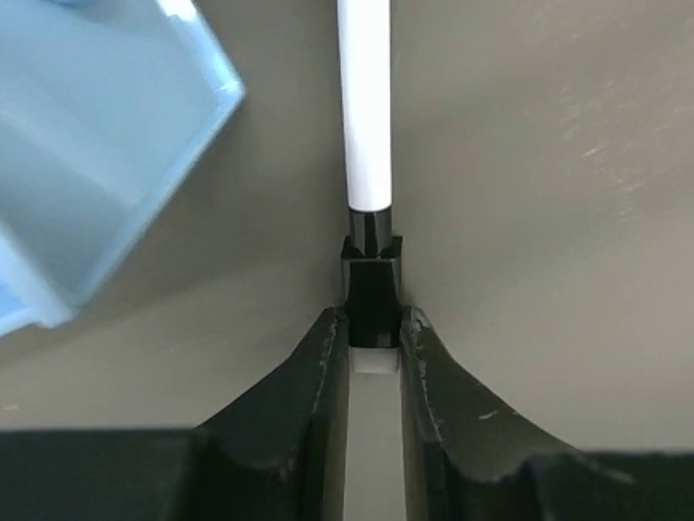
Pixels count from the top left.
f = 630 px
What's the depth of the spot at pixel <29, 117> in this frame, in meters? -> Around 0.070 m
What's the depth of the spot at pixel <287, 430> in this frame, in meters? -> Around 0.081 m
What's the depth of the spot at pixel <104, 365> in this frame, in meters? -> Around 0.170 m
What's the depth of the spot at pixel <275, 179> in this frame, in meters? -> Around 0.137 m
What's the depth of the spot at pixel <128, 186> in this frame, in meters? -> Around 0.084 m
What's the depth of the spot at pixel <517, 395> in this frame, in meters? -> Around 0.158 m
